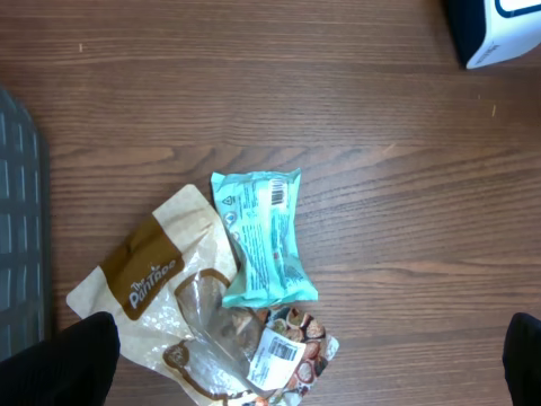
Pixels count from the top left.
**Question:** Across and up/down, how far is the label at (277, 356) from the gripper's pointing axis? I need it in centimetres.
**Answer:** To center the label at (277, 356) on the tool axis, the gripper moves 2.3 centimetres to the left and 17.7 centimetres down.

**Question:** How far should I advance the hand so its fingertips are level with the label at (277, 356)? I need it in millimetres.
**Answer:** 147 millimetres.

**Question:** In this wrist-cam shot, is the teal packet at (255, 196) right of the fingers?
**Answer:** no

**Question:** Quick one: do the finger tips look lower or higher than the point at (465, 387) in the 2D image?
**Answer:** The finger tips are higher in the 2D image.

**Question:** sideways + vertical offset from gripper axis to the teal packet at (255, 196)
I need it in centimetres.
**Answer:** Shift 4.6 centimetres to the left and 6.9 centimetres down.

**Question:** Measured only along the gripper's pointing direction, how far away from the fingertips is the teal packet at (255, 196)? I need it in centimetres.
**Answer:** Around 23.3 centimetres to go.

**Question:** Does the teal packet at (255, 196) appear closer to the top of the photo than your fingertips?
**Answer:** Yes.

